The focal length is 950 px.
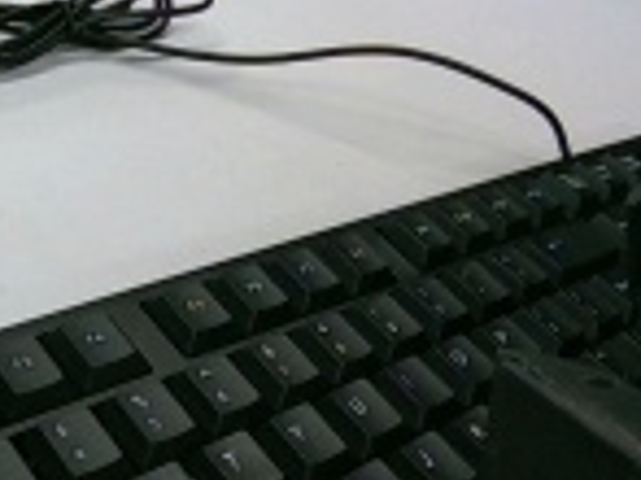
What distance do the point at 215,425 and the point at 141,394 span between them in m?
0.017

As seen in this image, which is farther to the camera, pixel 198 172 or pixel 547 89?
pixel 547 89

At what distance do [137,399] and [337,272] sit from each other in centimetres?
8.1

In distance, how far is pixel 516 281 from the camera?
0.279 m

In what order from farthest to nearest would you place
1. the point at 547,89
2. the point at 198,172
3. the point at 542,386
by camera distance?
the point at 547,89
the point at 198,172
the point at 542,386

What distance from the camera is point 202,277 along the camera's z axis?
236 millimetres

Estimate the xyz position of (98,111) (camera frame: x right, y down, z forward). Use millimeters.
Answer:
(-75, -44, 319)

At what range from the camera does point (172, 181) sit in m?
0.301

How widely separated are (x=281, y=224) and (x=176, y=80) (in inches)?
3.30

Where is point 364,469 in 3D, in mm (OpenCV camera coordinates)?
(9, 48, 202)

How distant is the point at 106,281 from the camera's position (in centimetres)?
25.3

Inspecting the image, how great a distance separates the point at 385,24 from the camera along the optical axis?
458mm

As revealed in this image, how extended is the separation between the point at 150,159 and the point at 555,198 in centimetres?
12.9

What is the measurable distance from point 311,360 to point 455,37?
0.277 meters

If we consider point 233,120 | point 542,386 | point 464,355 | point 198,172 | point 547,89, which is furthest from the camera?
point 547,89

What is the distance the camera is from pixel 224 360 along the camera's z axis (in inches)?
8.28

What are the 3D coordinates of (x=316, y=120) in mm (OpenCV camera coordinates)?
(-4, -44, 363)

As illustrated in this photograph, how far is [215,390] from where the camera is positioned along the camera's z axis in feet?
0.665

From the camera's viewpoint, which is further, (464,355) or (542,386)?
(464,355)

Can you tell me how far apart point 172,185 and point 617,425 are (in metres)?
0.225

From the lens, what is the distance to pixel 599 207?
1.111 feet

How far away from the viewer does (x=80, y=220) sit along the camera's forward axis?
26.9 cm
